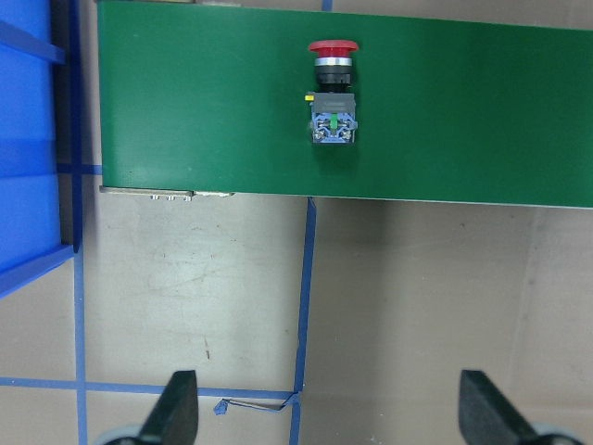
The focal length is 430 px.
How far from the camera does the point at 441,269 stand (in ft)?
1.524

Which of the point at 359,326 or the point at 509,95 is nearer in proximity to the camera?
the point at 509,95

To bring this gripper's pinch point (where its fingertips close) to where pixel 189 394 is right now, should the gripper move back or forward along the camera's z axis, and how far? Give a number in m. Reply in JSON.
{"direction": "back", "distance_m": 0.026}

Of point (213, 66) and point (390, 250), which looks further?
point (390, 250)

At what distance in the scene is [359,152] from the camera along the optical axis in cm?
37.0

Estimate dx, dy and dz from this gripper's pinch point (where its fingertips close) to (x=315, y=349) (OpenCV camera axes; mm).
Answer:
(6, 81, 316)

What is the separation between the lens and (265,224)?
0.450m

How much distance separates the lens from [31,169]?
15.05 inches

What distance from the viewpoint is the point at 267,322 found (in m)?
0.469

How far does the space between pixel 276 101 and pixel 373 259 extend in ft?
0.651

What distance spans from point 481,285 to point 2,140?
1.548ft

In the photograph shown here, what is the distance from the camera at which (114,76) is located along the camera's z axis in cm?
35.3

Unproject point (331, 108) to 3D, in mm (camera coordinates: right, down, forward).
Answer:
(26, -92, 341)

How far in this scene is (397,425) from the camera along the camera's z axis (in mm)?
496

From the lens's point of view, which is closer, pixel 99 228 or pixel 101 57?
pixel 101 57

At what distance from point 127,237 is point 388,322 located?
0.294m

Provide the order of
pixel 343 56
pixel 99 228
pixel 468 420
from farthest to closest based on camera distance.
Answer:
1. pixel 99 228
2. pixel 343 56
3. pixel 468 420

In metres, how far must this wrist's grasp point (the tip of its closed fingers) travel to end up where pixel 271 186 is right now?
0.233

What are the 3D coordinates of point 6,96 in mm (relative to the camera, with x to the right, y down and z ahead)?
(-233, -101, 340)

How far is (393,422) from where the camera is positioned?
49.5 centimetres

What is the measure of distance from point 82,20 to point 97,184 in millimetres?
157

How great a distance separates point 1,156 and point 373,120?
0.302 m

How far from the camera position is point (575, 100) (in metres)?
0.369

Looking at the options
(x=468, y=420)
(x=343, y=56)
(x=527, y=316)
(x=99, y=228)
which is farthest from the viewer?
(x=527, y=316)

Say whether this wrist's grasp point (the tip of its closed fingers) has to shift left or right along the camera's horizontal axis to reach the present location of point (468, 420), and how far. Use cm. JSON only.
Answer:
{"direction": "right", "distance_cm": 4.2}

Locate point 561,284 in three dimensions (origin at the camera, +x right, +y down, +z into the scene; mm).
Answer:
(289, 66, 472)

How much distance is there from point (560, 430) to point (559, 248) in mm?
222
